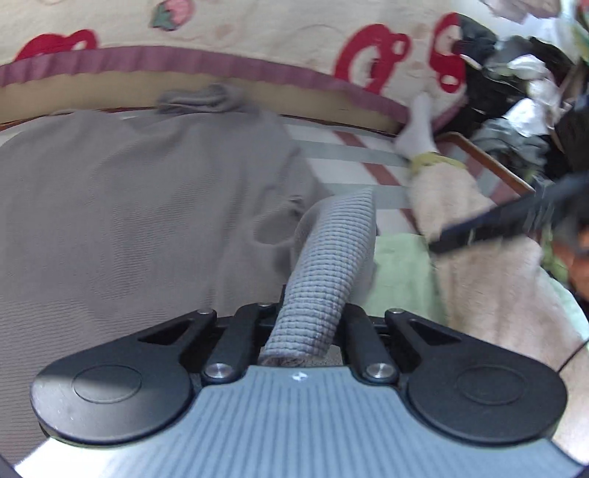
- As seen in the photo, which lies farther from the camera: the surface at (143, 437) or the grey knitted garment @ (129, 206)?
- the grey knitted garment @ (129, 206)
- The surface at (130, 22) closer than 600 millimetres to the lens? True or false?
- true
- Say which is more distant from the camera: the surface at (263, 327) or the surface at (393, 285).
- the surface at (393, 285)
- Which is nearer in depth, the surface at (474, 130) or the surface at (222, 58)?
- the surface at (222, 58)
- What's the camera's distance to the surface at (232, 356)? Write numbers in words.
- sixty-eight millimetres
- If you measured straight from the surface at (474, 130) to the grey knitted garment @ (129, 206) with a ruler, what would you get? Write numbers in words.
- nine hundred eight millimetres
